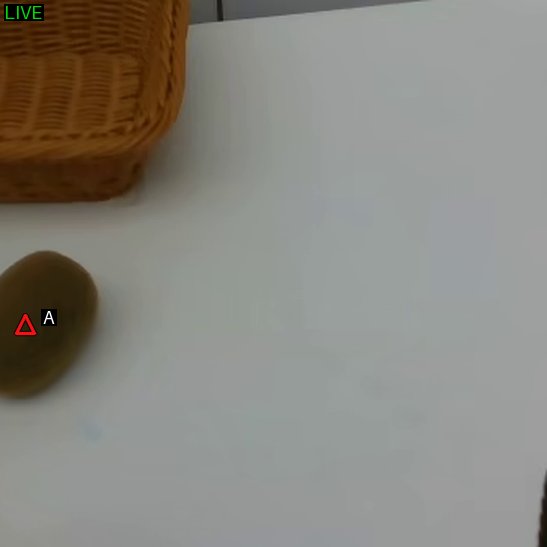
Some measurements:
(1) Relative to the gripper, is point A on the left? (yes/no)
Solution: yes
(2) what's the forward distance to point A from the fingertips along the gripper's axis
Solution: Counting only the direction the gripper points, point A is ahead of the jaw tips by 313mm.
